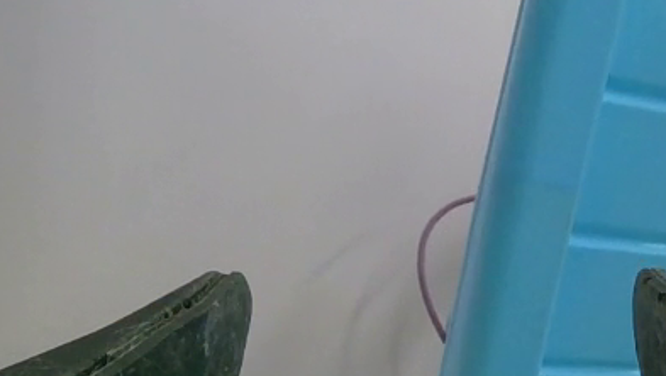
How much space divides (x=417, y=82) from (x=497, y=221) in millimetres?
583

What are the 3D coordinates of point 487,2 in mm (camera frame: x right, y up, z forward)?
(163, 196, 750)

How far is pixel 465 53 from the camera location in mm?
760

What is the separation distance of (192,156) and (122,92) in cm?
8.7

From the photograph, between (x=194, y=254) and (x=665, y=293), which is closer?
(x=665, y=293)

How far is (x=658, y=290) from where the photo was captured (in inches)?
4.79

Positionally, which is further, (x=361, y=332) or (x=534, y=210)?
(x=361, y=332)

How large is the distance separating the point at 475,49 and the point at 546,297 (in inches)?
23.56

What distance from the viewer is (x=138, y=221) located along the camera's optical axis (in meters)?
0.770

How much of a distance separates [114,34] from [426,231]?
366 mm

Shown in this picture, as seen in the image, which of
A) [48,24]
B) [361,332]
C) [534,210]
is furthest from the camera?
[361,332]

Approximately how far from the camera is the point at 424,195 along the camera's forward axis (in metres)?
0.792

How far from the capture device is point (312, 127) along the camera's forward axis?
763 millimetres

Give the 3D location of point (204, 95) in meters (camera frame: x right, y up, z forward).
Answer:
(-0.120, 0.091, 0.745)

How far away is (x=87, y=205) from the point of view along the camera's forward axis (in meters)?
0.762

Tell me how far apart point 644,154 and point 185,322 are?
13.8 centimetres

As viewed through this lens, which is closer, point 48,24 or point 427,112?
point 48,24

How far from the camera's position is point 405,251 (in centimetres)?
80.4

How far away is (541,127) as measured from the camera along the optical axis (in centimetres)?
18.5

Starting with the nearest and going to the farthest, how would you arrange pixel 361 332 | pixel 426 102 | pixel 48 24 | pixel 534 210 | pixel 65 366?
pixel 65 366, pixel 534 210, pixel 48 24, pixel 426 102, pixel 361 332

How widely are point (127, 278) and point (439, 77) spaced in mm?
376

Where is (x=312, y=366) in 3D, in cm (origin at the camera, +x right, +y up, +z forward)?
(-1.8, -19.6, 82.8)

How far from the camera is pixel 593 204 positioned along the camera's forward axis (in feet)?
0.657
